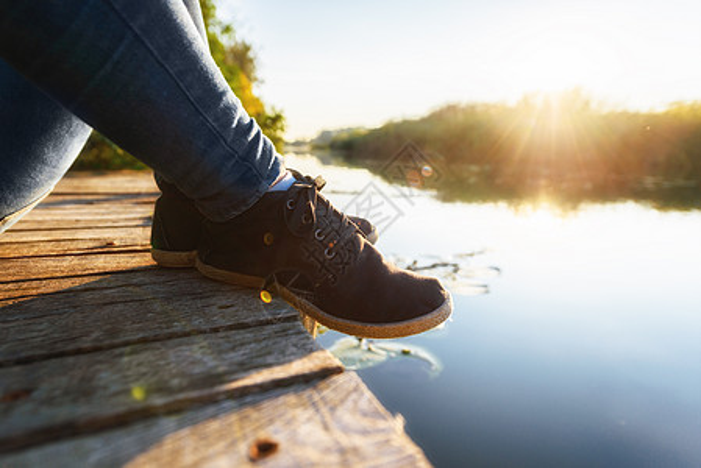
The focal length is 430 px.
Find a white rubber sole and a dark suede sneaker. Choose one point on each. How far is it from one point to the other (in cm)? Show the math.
White rubber sole: at (339, 322), depth: about 41.7 cm
Dark suede sneaker: at (319, 267), depth: about 42.4 cm
Offset in the image plane: about 5.7 cm
Depth offset = 42.4 - 41.7 = 0.7 cm
Straight-line distance = sqrt(offset in the image plane^2 + depth offset^2) = sqrt(5.7^2 + 0.7^2) = 5.7 cm
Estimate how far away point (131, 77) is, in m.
0.303
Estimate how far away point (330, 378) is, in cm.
29.8
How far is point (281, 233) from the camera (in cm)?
42.7
